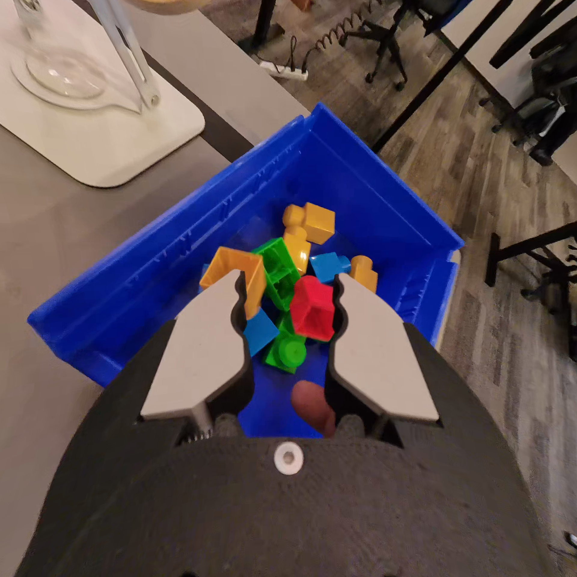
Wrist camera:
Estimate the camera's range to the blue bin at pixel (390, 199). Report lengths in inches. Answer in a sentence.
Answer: The blue bin at pixel (390, 199) appears at a camera distance of 10.6 in.
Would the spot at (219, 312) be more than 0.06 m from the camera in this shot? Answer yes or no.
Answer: Yes.
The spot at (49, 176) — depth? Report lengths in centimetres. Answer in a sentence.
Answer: The camera is separated from the spot at (49, 176) by 21.9 cm.
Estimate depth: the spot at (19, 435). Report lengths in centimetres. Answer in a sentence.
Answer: The spot at (19, 435) appears at a camera distance of 16.5 cm.
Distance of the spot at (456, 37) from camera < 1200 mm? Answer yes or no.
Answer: No.
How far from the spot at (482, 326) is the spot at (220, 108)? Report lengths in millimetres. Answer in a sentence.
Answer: The distance from the spot at (220, 108) to the spot at (482, 326) is 1994 mm.
